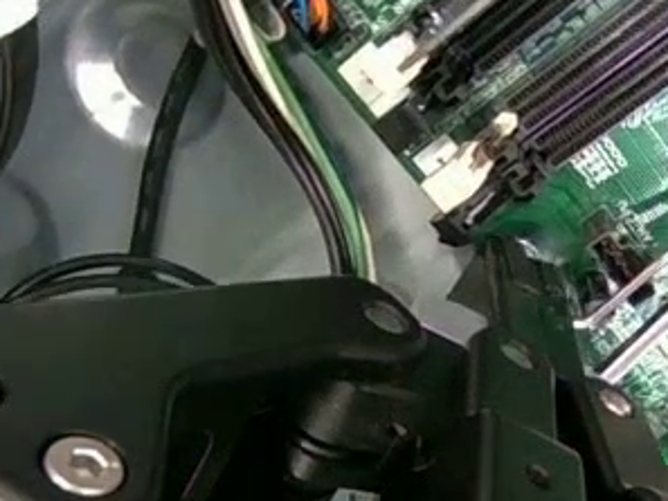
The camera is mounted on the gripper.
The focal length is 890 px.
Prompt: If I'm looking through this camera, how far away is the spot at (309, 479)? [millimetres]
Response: 109 millimetres

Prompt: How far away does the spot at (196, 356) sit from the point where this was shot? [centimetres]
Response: 9.2 centimetres

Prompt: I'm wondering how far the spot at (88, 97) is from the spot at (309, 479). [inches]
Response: 4.2 inches

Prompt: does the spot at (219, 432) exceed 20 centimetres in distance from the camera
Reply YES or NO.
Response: NO

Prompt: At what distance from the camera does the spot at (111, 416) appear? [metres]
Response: 0.080 metres

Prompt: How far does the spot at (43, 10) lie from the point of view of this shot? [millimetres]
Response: 178 millimetres

